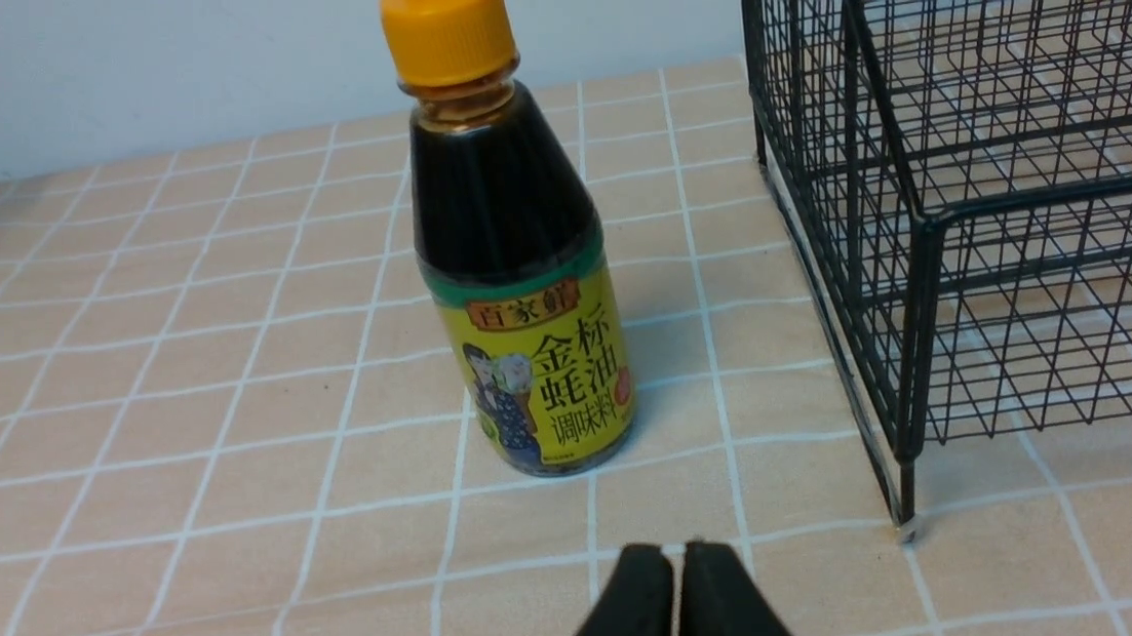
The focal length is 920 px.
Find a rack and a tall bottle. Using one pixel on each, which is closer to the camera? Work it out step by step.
Rack: at (1033, 155), depth ≈ 42.9 cm
Tall bottle: at (509, 227), depth ≈ 25.0 cm
Depths: 25.0 < 42.9
Closer: tall bottle
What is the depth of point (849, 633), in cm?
26.1
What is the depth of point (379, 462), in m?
0.339
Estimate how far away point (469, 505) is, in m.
0.317
